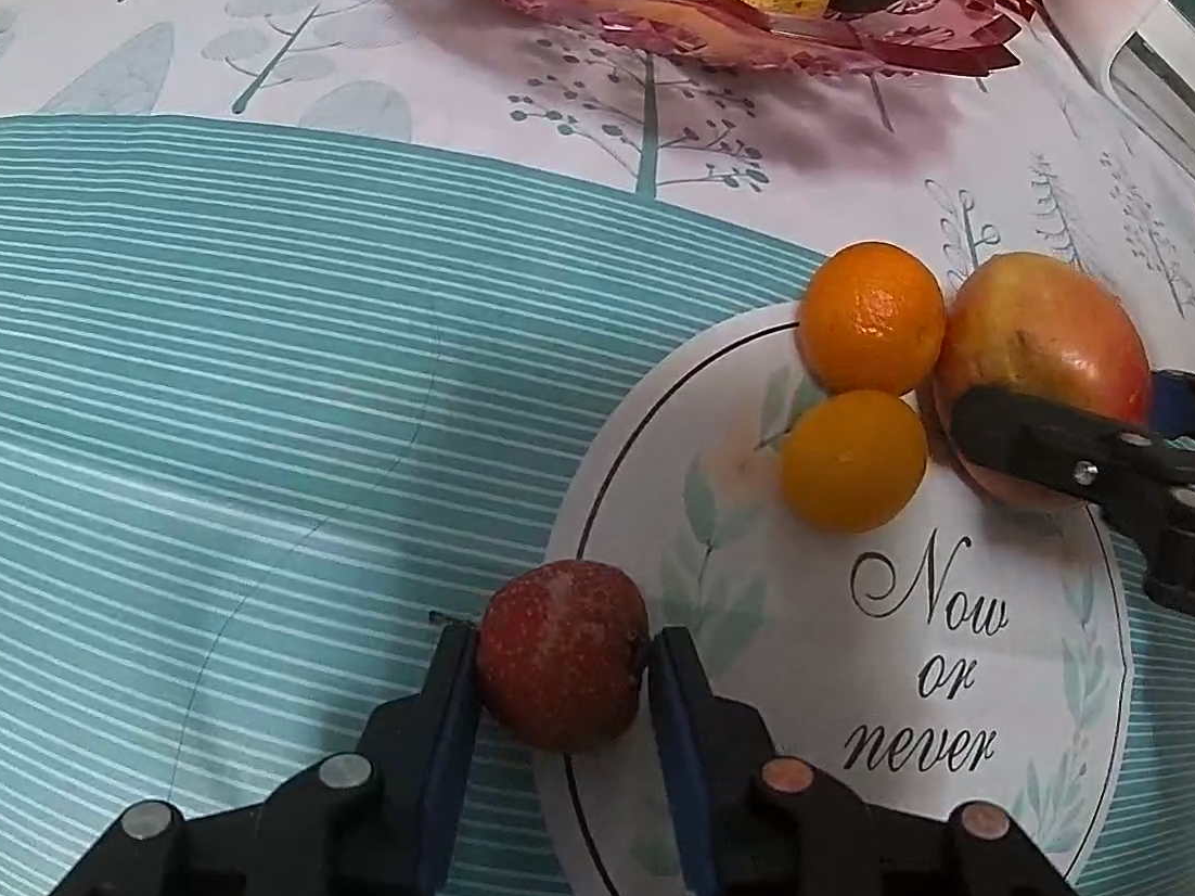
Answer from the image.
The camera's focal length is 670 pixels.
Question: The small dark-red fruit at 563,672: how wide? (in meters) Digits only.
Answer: 0.027

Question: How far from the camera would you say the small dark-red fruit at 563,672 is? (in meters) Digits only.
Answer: 0.099

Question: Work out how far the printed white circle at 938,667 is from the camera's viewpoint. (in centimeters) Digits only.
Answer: 14.6

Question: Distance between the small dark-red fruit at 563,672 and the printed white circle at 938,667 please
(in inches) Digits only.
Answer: 4.3

